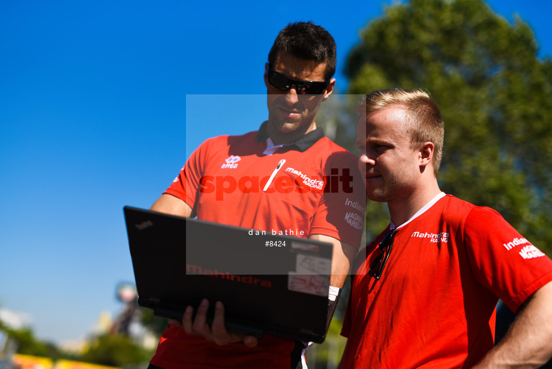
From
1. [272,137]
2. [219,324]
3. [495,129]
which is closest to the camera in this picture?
[219,324]

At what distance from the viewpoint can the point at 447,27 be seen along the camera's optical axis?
13.6 metres

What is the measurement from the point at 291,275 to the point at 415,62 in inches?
554

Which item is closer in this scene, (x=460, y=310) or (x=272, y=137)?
(x=460, y=310)

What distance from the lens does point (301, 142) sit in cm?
253

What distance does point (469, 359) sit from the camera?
6.22ft

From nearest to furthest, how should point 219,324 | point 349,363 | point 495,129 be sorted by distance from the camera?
1. point 219,324
2. point 349,363
3. point 495,129

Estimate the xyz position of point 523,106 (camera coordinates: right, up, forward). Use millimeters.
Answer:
(7412, 2327, 12266)

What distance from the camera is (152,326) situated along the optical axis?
27.5 m

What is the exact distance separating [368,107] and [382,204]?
9.21 meters

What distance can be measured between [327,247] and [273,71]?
53.4 inches

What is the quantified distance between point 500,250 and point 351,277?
1026mm

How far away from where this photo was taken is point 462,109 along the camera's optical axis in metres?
12.3

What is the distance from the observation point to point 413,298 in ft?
6.66

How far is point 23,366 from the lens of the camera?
74.3 feet

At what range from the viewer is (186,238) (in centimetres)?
174

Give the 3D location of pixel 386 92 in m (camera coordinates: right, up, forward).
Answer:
(0.69, 0.58, 2.56)

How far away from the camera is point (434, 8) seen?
45.9ft

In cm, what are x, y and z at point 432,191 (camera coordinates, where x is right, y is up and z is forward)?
(91, -4, 238)

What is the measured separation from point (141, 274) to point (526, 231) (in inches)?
450

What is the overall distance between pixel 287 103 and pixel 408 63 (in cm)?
1304

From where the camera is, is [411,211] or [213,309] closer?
[213,309]

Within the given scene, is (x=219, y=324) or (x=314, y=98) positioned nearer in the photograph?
(x=219, y=324)
